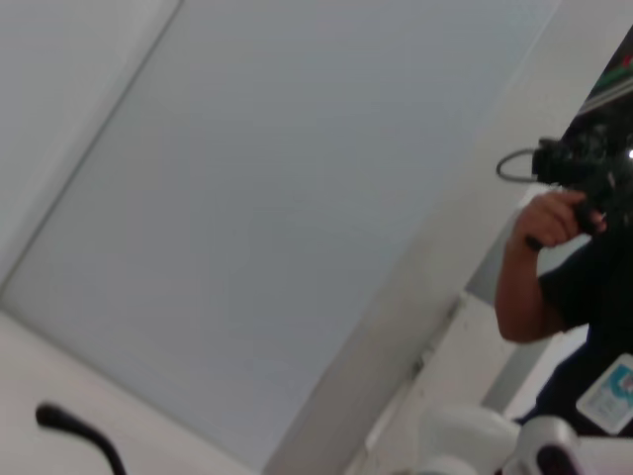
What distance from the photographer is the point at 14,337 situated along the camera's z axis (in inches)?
25.72

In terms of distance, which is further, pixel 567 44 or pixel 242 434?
pixel 567 44

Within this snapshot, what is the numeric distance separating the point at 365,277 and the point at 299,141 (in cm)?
16.6

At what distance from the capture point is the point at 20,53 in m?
0.484

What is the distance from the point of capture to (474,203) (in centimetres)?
140.4

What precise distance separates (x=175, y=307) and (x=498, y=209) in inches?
37.37

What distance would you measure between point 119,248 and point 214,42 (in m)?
0.247

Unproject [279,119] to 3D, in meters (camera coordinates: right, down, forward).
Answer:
(-0.033, -0.132, 0.656)

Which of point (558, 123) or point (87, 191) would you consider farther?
point (558, 123)

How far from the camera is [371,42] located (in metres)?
0.654

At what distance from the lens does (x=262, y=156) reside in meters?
0.656

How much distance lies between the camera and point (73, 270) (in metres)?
0.659

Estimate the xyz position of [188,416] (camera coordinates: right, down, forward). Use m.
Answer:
(-0.134, 0.194, 0.667)

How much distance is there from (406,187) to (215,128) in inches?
8.61

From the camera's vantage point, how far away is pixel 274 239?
0.657 metres

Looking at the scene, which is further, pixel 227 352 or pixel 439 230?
pixel 439 230

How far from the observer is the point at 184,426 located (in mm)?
676

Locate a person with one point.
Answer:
(591,282)
